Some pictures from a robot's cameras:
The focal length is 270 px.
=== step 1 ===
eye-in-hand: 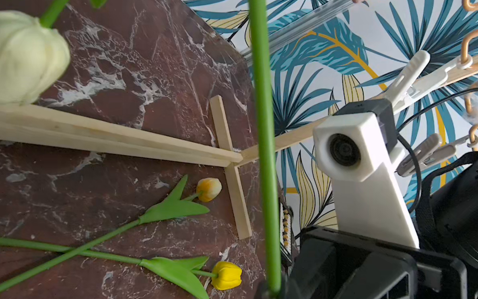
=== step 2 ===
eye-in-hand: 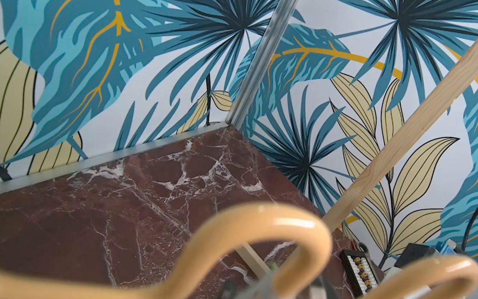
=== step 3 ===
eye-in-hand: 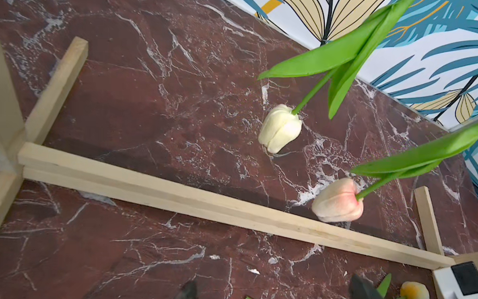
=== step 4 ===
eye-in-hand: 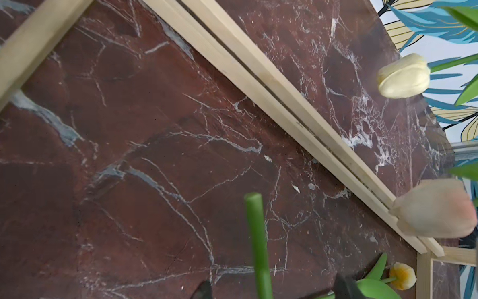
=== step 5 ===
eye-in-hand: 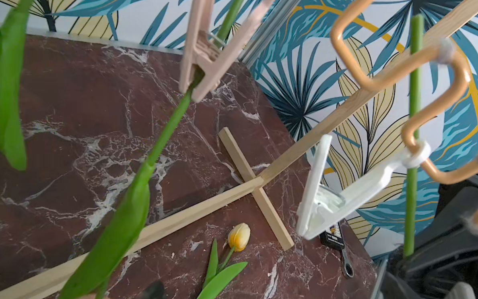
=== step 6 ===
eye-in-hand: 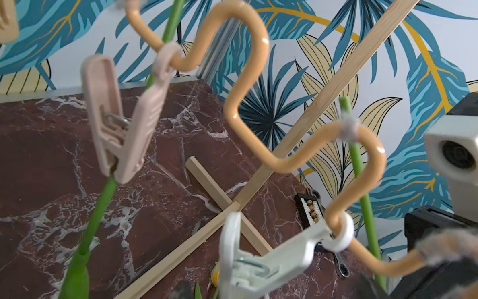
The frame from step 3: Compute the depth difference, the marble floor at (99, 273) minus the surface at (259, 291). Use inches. -1.9 inches
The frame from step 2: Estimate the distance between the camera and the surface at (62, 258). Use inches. 16.2 inches
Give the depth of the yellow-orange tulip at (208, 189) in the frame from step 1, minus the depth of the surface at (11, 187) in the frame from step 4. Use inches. 10.9 inches
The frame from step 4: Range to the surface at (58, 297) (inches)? 6.5 inches
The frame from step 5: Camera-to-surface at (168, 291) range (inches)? 15.2 inches
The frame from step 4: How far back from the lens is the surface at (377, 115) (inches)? 17.5 inches
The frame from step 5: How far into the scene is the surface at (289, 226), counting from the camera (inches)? 23.4 inches
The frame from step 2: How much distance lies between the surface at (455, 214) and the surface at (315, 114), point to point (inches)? 15.5 inches
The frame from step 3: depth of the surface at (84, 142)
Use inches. 11.7 inches
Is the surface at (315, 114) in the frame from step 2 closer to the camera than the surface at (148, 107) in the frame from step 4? No
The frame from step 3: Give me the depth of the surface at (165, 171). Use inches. 12.5 inches
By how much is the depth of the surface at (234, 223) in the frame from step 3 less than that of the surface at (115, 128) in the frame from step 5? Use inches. 6.3 inches
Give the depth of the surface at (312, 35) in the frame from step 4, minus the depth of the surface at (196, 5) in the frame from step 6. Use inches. -13.5 inches
